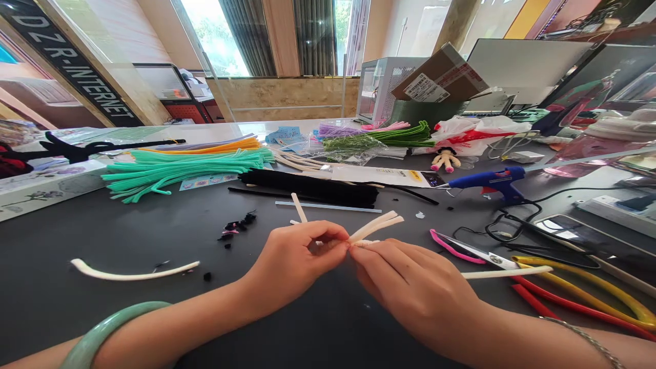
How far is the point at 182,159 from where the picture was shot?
0.42m

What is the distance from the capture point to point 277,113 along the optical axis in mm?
2208

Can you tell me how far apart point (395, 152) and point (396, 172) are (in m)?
0.13

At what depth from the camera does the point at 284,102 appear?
2.15 metres

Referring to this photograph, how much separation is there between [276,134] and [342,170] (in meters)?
0.40

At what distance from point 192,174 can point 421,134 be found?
0.64 meters

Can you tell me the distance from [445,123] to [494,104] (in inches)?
28.01

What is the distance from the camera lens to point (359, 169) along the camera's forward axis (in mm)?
406

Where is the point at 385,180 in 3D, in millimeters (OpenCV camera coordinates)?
(133, -15, 366)

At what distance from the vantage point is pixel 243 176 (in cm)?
39.3

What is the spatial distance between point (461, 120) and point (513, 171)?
0.31 metres

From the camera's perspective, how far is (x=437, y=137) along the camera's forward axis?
0.48m

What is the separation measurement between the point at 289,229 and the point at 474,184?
1.178 ft

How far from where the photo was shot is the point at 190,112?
278.0cm

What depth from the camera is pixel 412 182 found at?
0.37m

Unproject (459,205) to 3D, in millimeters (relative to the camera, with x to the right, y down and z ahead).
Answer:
(255, 51, 311)

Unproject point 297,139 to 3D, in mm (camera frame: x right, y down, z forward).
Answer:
(-124, -256, 686)

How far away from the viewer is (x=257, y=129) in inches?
103.82
